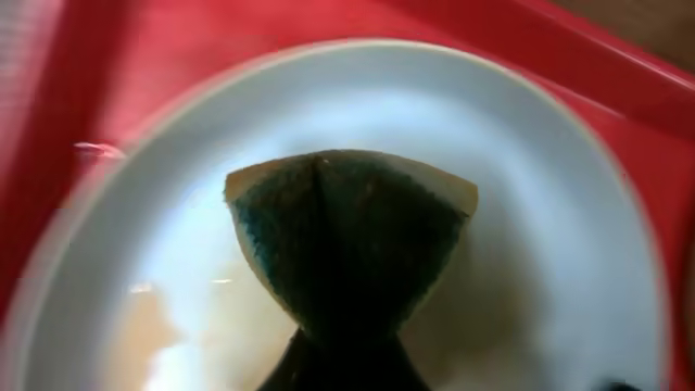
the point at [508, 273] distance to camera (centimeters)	12.1
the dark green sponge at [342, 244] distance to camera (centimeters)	6.5
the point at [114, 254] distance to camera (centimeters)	9.9
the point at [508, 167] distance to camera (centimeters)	11.7
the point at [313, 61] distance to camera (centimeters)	10.6
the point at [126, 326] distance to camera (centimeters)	10.0
